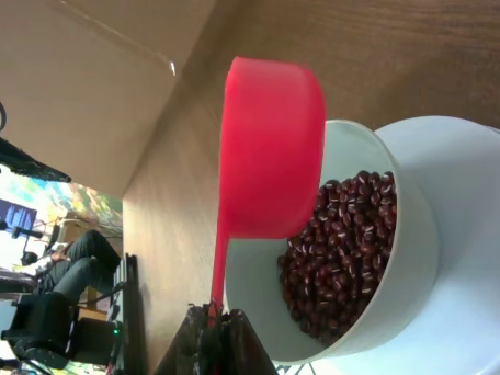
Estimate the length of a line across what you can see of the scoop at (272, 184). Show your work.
Real size ≈ 2.8 cm
Edges: (220, 181), (317, 188)
Size in the image = √((317 − 220)² + (188 − 181)²) = 97 px
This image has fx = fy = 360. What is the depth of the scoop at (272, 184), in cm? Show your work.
Distance = focal length × real size / size in the image = 360 × 2.8 / 97 = 10.4 cm
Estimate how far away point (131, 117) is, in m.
0.95
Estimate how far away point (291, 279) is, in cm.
21.5
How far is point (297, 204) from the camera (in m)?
0.10
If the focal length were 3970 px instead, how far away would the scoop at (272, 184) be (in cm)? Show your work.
Distance = focal length × real size / size in the image = 3970 × 2.8 / 97 = 114.6 cm
